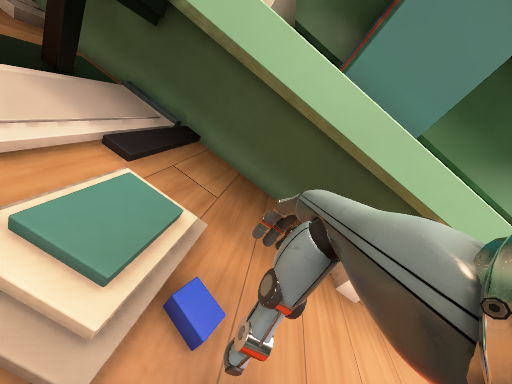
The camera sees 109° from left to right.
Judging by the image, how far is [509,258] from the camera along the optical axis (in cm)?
3.9

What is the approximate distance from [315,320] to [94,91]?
0.664m

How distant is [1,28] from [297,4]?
0.678 m

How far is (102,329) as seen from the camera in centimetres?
15.6

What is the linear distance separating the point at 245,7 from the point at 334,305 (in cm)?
55.3

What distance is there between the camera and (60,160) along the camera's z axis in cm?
27.1

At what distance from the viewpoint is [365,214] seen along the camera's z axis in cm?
7.9

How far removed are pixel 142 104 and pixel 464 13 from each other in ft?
2.054

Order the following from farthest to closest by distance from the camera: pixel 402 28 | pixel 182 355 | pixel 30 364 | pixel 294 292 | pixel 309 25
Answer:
1. pixel 309 25
2. pixel 402 28
3. pixel 182 355
4. pixel 30 364
5. pixel 294 292

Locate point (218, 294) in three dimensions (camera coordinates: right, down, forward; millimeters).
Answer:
(-56, 152, 269)

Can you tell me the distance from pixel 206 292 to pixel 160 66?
0.643 m

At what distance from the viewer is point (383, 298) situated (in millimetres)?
54

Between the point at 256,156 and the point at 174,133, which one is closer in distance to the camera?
the point at 174,133

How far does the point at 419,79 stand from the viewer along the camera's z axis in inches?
9.94

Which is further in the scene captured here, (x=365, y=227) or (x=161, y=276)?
(x=161, y=276)

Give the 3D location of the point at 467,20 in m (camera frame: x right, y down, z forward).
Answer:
(0.260, -0.210, 0.223)

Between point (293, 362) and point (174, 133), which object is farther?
point (174, 133)

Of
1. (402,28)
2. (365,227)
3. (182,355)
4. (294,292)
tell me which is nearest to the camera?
(365,227)

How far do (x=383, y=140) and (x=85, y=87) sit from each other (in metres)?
0.575

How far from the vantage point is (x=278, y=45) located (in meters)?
0.216

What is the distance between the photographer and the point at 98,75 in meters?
0.489

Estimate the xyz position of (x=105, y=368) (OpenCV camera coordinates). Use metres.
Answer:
(-0.131, 0.154, 0.158)

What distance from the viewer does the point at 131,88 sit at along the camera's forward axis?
22.16 inches
